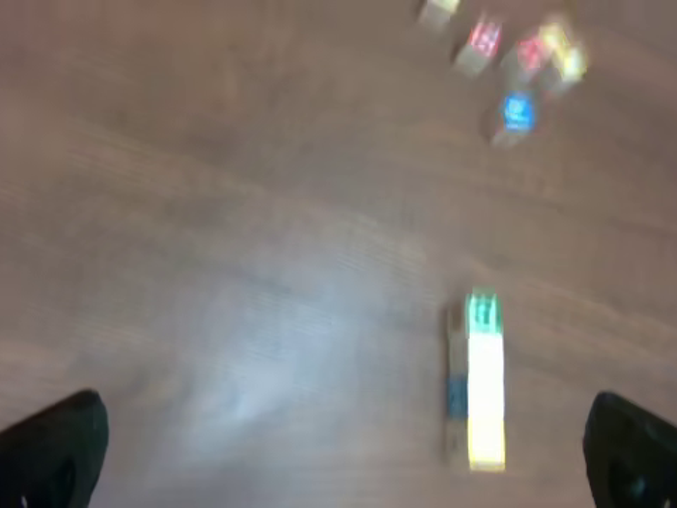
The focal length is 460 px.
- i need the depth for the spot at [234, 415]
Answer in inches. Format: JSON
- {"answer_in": 12.0}
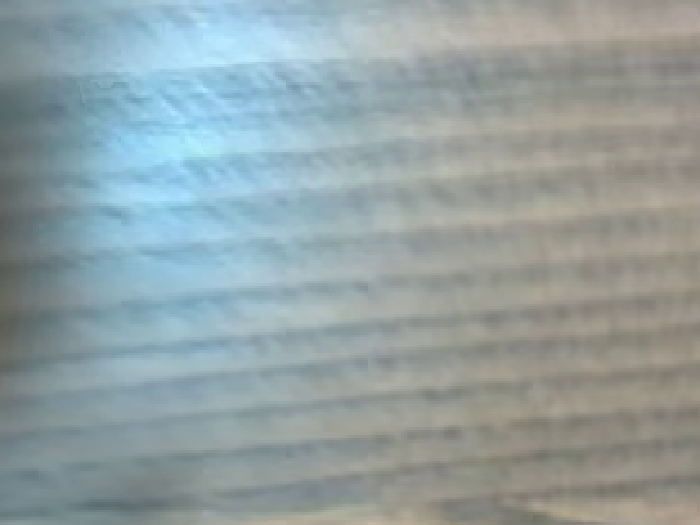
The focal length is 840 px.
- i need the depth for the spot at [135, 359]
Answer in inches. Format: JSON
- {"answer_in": 5.2}
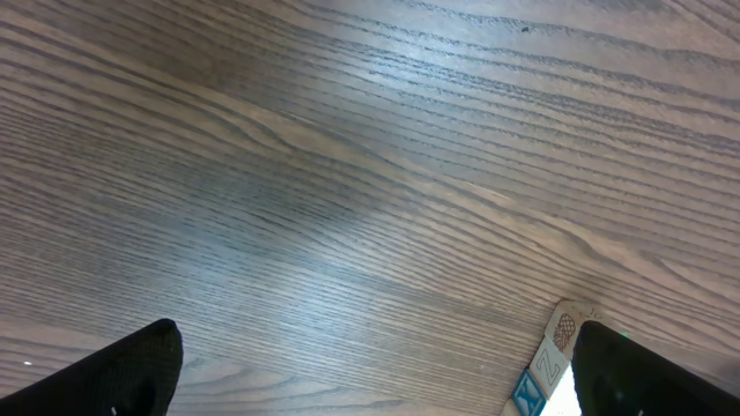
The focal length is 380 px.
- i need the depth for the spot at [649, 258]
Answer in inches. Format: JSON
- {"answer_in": 9.7}
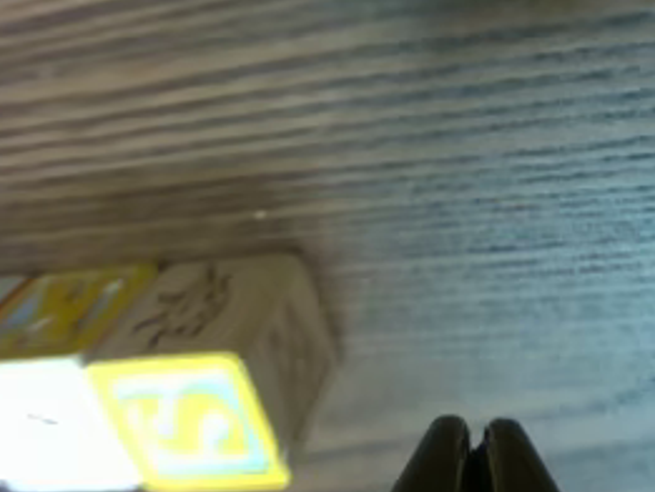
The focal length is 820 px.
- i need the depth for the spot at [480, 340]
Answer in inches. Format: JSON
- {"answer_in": 6.2}
